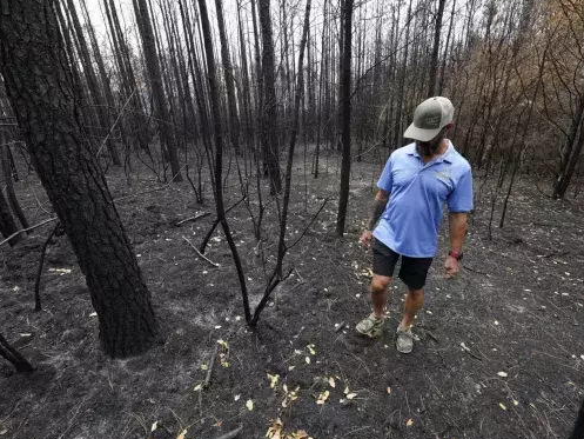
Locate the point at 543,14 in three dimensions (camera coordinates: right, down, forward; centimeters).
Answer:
(720, -584, 782)

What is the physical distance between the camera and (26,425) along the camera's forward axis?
170cm

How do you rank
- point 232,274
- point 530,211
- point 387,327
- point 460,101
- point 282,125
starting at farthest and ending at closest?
point 282,125, point 460,101, point 530,211, point 232,274, point 387,327

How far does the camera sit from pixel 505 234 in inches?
172

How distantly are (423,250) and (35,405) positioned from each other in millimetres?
2531

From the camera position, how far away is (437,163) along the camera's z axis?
1.73 meters

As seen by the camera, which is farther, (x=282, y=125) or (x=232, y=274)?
(x=282, y=125)

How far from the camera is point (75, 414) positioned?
1.76 metres

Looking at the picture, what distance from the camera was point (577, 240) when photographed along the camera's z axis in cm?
411

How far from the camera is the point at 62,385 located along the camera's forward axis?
1.91 meters

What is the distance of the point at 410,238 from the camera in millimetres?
1851

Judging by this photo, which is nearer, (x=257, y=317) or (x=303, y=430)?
(x=303, y=430)

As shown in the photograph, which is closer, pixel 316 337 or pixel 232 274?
pixel 316 337

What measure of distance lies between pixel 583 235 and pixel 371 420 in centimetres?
495

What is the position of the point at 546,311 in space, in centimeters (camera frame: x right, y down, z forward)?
(252, 90, 269)

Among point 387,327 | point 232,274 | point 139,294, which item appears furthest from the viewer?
point 232,274

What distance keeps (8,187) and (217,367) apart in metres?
3.34

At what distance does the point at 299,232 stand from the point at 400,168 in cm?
261

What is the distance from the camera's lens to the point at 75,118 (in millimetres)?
1601

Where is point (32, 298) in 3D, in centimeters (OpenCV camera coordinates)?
(-227, 69, 270)

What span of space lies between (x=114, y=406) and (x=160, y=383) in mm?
256

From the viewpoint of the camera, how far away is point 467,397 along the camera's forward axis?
6.08ft

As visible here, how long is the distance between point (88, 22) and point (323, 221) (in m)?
11.4
